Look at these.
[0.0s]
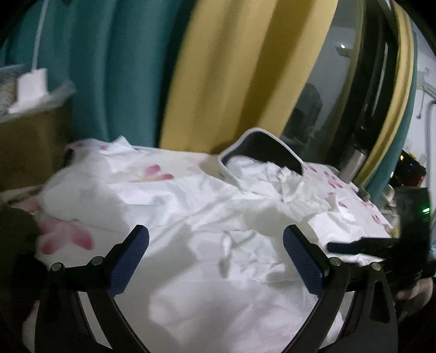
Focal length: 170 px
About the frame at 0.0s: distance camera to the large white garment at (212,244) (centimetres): 21.2
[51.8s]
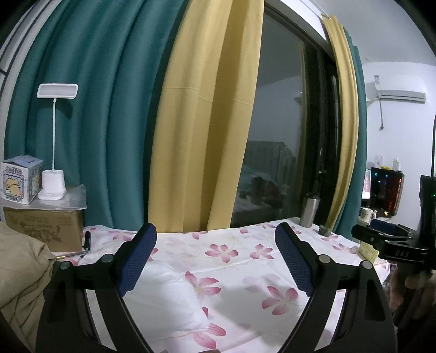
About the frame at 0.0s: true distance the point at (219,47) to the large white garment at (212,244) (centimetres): 33.3
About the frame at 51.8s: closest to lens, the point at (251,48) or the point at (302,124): point at (251,48)
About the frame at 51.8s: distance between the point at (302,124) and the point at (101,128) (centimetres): 136.1
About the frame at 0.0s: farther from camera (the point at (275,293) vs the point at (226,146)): point at (226,146)
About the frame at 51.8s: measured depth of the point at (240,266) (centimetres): 42.5
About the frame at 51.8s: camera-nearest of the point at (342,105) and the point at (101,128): point at (101,128)
